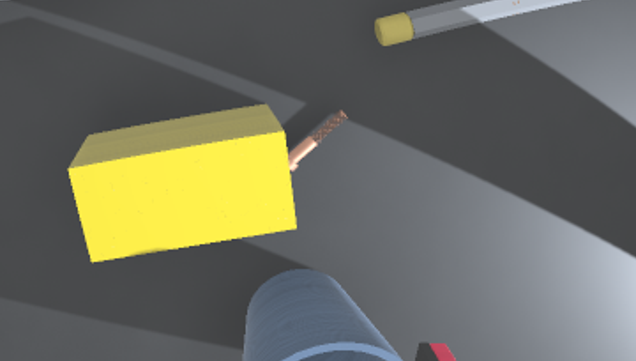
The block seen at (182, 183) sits 8.0 inches from the camera.
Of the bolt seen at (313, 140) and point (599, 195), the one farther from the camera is point (599, 195).
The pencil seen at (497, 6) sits 9.6 inches from the camera.
